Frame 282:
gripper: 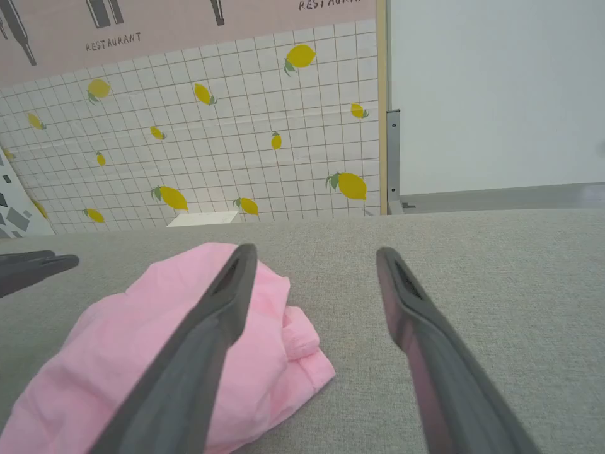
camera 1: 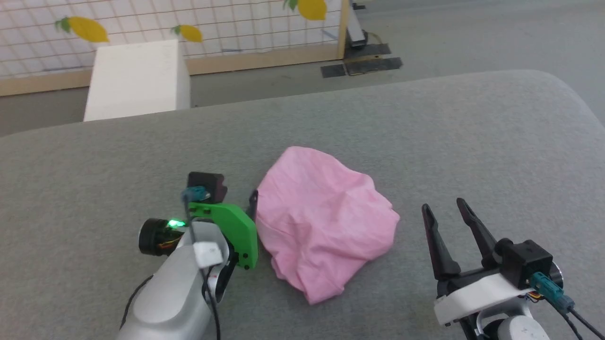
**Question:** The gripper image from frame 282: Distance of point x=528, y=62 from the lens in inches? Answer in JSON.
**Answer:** {"value_in": 32.5}

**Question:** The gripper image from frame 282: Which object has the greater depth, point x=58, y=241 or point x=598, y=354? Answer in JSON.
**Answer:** {"value": "point x=58, y=241"}

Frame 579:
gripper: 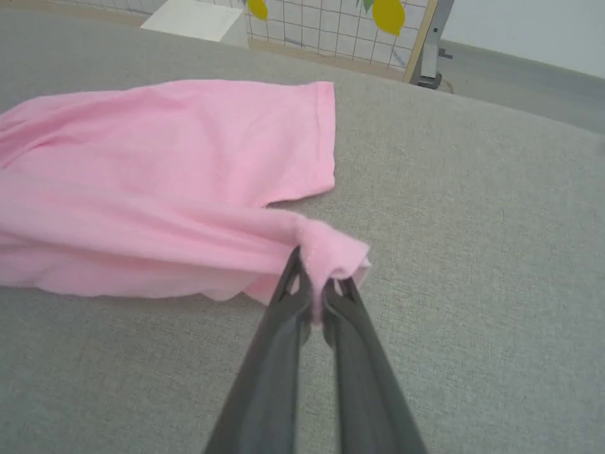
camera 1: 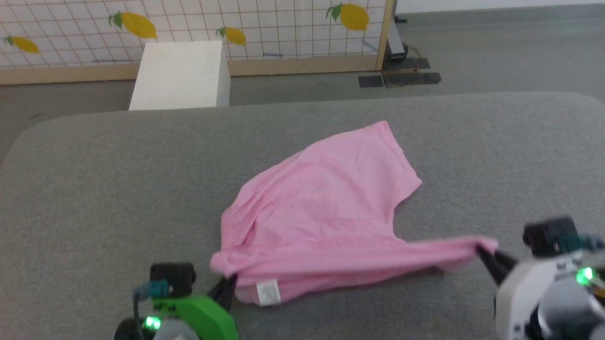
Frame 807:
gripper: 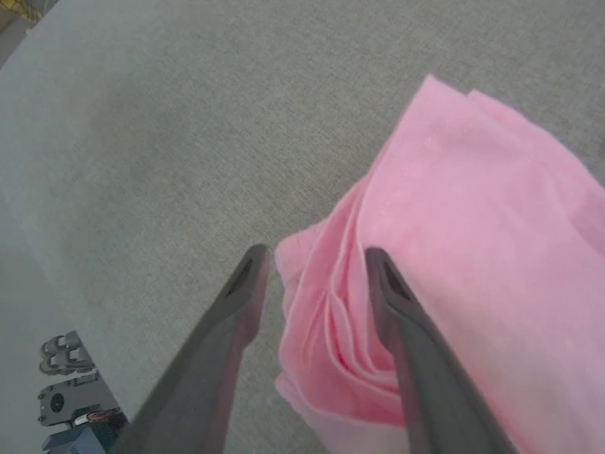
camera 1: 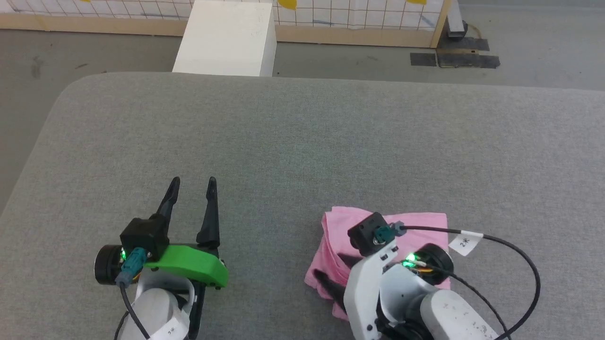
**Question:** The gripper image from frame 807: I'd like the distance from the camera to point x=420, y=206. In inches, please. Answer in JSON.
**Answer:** {"value_in": 5.3}

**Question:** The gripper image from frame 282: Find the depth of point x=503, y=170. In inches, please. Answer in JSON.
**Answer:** {"value_in": 38.8}

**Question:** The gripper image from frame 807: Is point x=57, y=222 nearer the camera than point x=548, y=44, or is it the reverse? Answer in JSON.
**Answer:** {"value": "point x=548, y=44"}

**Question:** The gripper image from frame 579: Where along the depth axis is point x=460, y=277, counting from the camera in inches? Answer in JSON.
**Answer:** {"value_in": 9.5}

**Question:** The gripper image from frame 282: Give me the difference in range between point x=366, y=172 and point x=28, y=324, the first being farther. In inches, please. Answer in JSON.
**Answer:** {"value_in": 22.2}

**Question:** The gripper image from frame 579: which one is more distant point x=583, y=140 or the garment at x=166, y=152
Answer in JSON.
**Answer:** {"value": "point x=583, y=140"}

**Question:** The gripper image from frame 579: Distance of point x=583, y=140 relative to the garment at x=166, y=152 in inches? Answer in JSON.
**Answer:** {"value_in": 17.5}

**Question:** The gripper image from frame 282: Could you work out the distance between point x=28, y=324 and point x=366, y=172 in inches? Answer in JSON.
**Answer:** {"value_in": 30.4}

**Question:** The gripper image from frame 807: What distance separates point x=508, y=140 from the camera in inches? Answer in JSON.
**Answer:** {"value_in": 5.2}

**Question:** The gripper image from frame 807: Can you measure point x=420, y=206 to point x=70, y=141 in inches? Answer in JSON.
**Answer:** {"value_in": 9.8}

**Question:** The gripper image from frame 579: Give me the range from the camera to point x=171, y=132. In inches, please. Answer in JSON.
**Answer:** {"value_in": 11.5}

